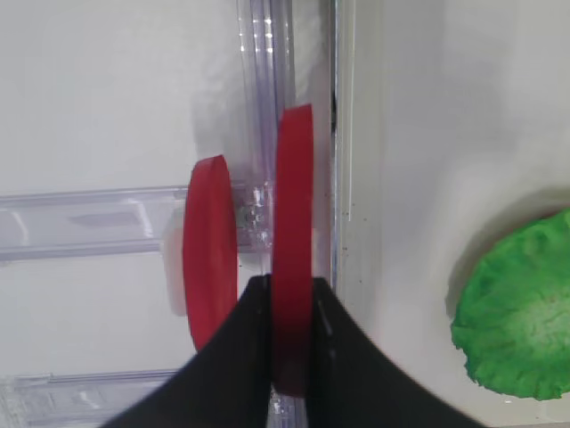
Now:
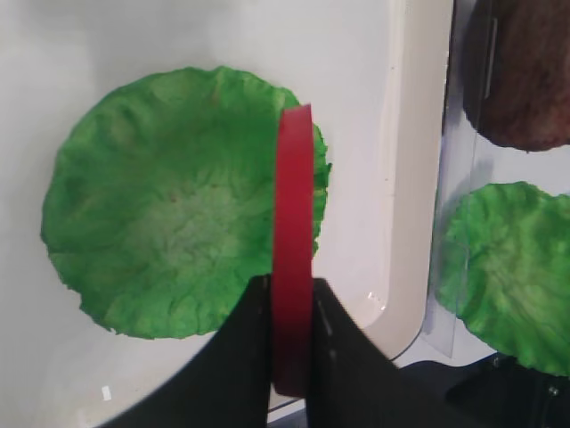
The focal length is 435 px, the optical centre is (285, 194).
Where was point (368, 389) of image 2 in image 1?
on the gripper
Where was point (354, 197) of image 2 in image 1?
out of view
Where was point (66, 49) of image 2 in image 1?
[491, 174]
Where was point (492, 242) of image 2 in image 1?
out of view
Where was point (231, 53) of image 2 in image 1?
out of view
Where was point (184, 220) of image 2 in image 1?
[554, 315]
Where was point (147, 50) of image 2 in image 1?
[553, 175]
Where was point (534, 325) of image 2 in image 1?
out of view
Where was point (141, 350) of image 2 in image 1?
[472, 390]
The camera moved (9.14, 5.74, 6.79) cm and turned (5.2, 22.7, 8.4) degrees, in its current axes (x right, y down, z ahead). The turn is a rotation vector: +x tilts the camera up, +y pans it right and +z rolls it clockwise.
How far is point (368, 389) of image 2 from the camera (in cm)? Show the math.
Same point in image 1: it moves with the camera, so can't triangulate
Depth by eye ≈ 6.8 cm
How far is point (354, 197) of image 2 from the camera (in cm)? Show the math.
Same point in image 1: out of view, so can't triangulate
Depth by eye ≈ 24.3 cm
